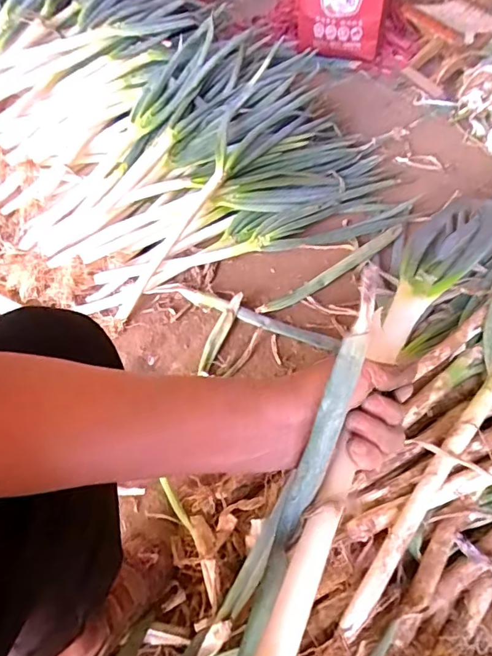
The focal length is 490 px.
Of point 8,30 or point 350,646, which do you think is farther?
point 8,30

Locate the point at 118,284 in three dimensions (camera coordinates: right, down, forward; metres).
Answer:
(-0.242, -0.083, 0.931)

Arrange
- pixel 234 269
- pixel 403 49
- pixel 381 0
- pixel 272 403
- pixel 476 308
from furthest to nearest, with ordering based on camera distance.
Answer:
pixel 403 49
pixel 381 0
pixel 234 269
pixel 476 308
pixel 272 403

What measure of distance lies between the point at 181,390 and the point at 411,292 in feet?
0.759

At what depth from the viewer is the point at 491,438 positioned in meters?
0.560

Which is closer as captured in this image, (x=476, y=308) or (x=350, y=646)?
(x=350, y=646)

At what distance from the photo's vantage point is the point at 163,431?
281mm

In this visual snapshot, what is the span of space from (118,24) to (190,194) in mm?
463

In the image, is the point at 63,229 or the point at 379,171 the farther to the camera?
the point at 379,171

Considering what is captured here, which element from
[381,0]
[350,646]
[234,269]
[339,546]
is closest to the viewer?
[350,646]

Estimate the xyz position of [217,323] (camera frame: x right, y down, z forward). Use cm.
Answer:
(-5.2, -0.8, 89.8)

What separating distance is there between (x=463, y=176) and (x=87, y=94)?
898 millimetres

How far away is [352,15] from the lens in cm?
143.9

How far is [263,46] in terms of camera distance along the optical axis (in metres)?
1.185

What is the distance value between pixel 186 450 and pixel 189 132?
0.900m

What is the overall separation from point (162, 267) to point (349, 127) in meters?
0.686

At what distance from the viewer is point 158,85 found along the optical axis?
1086 millimetres

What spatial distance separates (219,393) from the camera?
0.955 feet

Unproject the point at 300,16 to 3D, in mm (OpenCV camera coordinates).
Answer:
(186, -1066, 1616)

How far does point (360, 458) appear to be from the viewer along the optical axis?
0.307m

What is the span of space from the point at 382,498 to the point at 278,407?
0.341 meters

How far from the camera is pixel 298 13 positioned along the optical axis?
1638 mm

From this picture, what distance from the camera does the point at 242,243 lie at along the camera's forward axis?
0.993m
